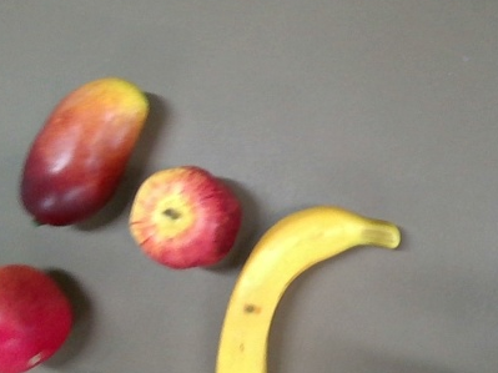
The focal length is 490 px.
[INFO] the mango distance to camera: 33.1cm.
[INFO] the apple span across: 7.0cm.
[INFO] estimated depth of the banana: 32.3cm.
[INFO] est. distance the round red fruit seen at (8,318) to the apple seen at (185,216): 14.4cm.
